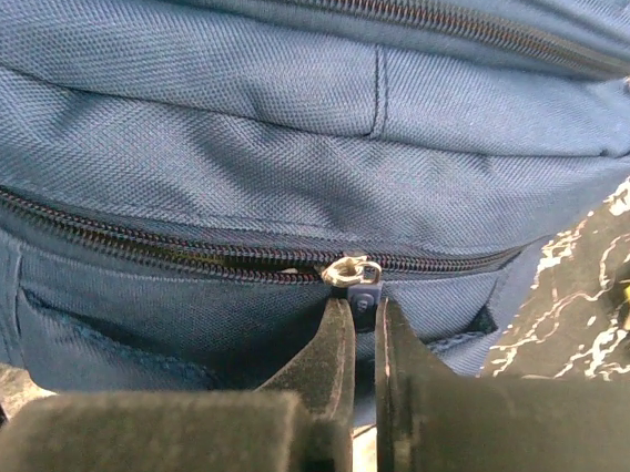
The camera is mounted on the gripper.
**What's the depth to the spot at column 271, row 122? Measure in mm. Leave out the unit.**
110

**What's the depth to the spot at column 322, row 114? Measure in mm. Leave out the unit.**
108

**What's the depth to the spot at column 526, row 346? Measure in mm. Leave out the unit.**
390

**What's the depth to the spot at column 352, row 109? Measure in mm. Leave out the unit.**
109

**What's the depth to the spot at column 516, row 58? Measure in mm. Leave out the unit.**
125

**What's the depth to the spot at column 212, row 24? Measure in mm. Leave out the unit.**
102

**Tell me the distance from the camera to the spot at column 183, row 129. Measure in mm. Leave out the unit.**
108

